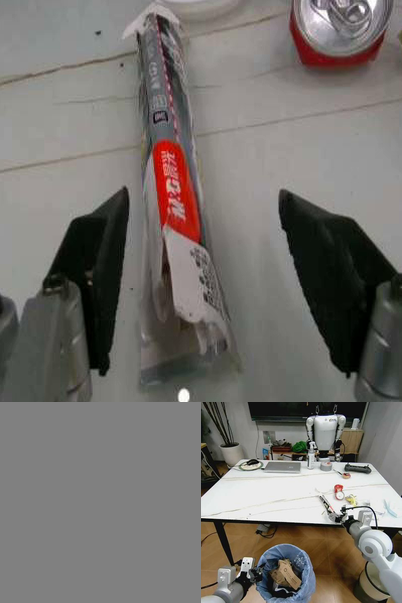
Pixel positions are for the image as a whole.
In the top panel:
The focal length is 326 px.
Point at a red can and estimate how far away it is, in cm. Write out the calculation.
Position in the image: (342, 11)
Edges: (290, 16), (390, 16)
Apparent size = 390 - 290 = 100 px
Real size ~ 5.5 cm
Depth = focal length * real size / apparent size = 326 * 5.5 / 100 = 17.9 cm
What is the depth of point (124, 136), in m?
0.204
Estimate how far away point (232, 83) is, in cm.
21.6
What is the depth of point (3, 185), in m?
0.198
